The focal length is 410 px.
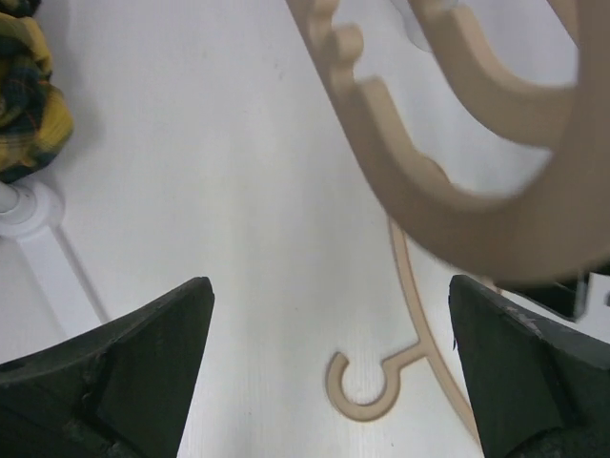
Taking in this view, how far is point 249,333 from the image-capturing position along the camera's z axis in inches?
16.43

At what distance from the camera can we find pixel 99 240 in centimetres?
41.3

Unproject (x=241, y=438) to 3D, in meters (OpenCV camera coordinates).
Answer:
(-0.060, 0.199, 0.395)

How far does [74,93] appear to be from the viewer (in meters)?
0.44

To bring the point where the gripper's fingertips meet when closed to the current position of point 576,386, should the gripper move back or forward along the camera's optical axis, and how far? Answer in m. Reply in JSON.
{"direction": "back", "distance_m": 0.082}

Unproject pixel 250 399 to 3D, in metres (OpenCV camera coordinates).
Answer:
(-0.052, 0.165, 0.404)

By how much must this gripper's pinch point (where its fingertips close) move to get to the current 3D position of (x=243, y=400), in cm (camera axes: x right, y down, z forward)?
(-6.8, 14.7, 25.4)

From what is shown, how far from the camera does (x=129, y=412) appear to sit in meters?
0.09

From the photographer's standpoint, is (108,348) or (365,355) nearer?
(108,348)

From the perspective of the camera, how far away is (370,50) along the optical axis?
1.689 ft

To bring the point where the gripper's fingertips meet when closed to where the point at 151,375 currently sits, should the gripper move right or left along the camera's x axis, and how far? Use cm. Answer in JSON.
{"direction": "left", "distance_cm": 4.6}

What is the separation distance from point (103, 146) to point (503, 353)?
436mm

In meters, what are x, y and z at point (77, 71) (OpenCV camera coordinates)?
(-0.236, -0.165, 0.446)

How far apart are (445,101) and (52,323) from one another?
1.625 feet

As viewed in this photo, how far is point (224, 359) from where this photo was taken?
40.8 centimetres

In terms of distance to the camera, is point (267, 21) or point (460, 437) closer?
point (460, 437)

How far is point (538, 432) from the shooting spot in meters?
0.08

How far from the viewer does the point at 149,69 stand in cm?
46.0

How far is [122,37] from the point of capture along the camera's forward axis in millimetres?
463

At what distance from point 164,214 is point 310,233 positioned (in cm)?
15.1

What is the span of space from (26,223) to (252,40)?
305 millimetres

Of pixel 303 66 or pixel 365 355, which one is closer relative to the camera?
pixel 365 355

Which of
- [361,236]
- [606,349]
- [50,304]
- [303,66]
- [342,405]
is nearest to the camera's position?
[606,349]

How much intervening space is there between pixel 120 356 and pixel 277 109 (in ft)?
1.38

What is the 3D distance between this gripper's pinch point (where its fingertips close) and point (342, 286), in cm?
29.9

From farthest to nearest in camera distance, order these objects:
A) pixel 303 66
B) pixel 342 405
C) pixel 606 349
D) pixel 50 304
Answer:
pixel 303 66, pixel 342 405, pixel 50 304, pixel 606 349

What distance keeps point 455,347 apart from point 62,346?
432 millimetres
